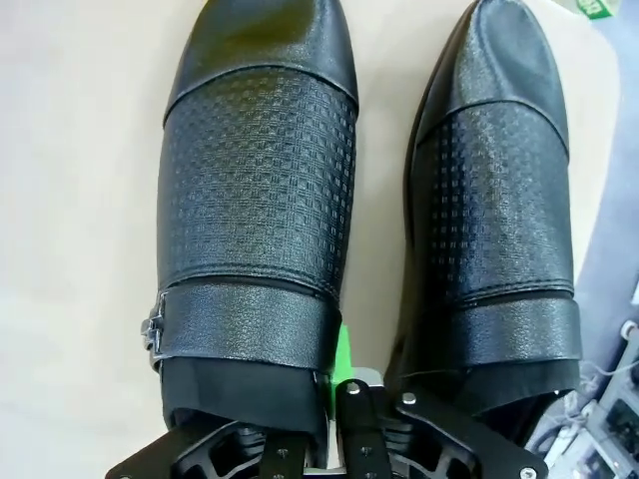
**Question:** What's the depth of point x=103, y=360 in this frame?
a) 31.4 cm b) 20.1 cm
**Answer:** b) 20.1 cm

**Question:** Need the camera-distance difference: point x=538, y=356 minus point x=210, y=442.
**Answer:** 2.1 cm

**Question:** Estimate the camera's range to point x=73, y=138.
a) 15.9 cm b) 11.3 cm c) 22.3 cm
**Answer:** a) 15.9 cm

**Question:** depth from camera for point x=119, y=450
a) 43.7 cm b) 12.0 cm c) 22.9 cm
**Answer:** c) 22.9 cm

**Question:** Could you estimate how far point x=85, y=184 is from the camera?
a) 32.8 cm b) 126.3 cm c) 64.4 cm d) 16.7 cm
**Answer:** d) 16.7 cm

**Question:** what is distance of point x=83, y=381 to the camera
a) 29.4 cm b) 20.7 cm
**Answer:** b) 20.7 cm

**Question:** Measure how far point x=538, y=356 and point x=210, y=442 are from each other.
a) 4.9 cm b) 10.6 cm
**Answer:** b) 10.6 cm

